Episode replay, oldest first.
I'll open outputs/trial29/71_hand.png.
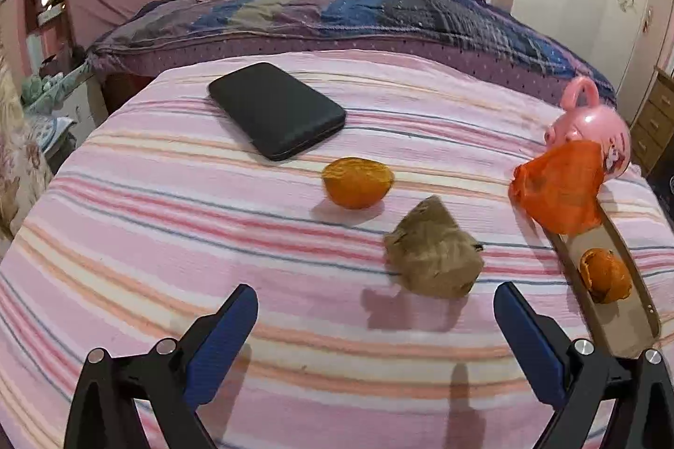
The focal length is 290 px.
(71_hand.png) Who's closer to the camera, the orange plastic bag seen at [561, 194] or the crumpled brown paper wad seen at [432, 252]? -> The crumpled brown paper wad
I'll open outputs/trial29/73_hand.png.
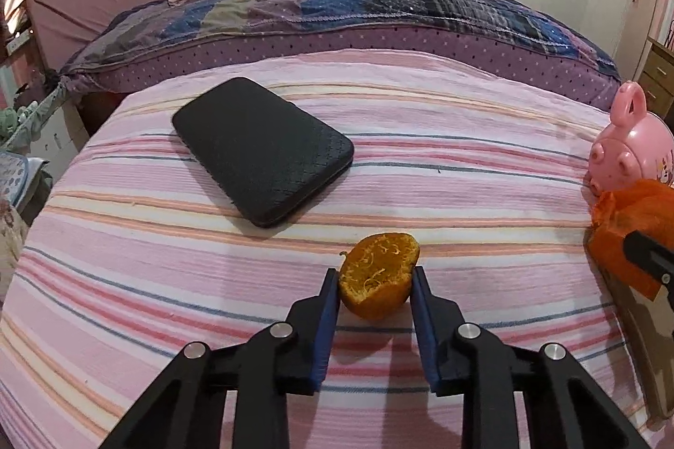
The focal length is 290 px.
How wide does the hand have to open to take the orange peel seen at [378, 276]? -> 2.8 cm
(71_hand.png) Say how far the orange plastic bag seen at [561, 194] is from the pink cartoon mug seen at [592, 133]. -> 8.8 cm
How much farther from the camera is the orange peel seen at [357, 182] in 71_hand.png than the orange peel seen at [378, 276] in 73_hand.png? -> 6.1 cm
